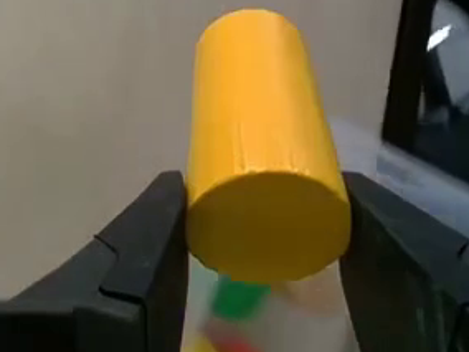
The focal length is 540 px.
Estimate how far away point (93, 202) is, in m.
0.28
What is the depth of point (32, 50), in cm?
26.9
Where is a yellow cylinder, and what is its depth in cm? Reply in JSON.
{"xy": [266, 187], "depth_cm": 9.0}
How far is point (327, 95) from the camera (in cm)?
32.7
